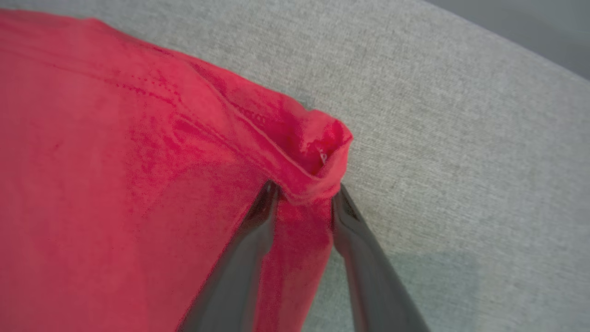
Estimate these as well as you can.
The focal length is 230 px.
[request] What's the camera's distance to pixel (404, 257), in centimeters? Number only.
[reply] 10.1
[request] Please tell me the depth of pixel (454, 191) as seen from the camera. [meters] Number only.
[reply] 0.100
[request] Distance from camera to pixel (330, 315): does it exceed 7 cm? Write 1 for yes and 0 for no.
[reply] 1
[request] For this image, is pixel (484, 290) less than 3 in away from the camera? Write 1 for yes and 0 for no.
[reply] 0
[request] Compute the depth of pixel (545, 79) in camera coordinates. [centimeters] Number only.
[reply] 10.3
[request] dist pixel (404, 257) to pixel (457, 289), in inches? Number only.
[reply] 1.2
